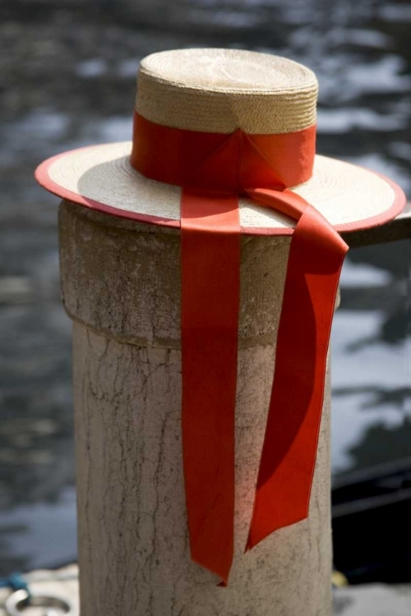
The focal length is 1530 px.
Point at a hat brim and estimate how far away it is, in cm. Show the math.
Position in the image: (160, 200)
Edge pixels: (39, 181), (404, 204)
Apparent span = √((404 − 39)² + (204 − 181)²) = 366 px
Real span ≈ 35.0 cm
Distance = focal length × real span ÷ apparent span = 1530 × 35.0 ÷ 366 = 146.3 cm
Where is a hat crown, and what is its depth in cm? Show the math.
Position in the image: (226, 91)
Edge pixels: (137, 86), (316, 98)
Apparent span = √((316 − 137)² + (98 − 86)²) = 179 px
Real span ≈ 16.8 cm
Distance = focal length × real span ÷ apparent span = 1530 × 16.8 ÷ 179 = 143.6 cm
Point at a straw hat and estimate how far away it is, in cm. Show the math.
Position in the image: (221, 110)
Edge pixels: (43, 162), (401, 191)
Apparent span = √((401 − 43)² + (191 − 162)²) = 359 px
Real span ≈ 33.9 cm
Distance = focal length × real span ÷ apparent span = 1530 × 33.9 ÷ 359 = 144.5 cm
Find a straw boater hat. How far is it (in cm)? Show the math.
Position in the image: (217, 197)
Edge pixels: (213, 49), (262, 538)
Apparent span = √((262 − 213)² + (538 − 49)²) = 491 px
Real span ≈ 46.0 cm
Distance = focal length × real span ÷ apparent span = 1530 × 46.0 ÷ 491 = 143.3 cm
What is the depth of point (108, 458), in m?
1.53
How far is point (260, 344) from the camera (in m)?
1.46
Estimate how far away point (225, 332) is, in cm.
141.3
